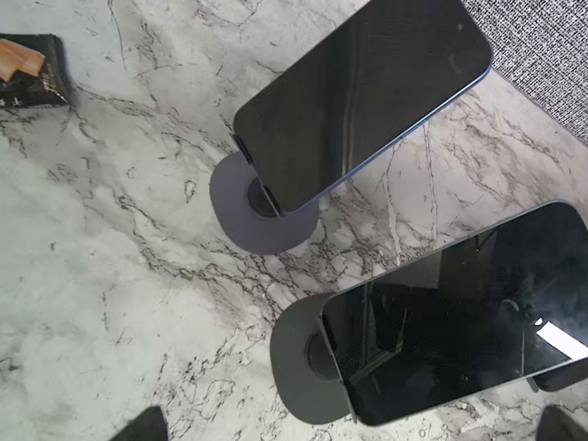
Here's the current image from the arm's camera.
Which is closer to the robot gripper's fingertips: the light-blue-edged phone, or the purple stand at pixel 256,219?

light-blue-edged phone

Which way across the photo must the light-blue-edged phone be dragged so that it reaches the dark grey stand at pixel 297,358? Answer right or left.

left

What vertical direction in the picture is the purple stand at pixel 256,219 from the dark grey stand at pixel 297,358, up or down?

up

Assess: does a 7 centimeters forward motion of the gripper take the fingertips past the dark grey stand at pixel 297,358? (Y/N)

N.

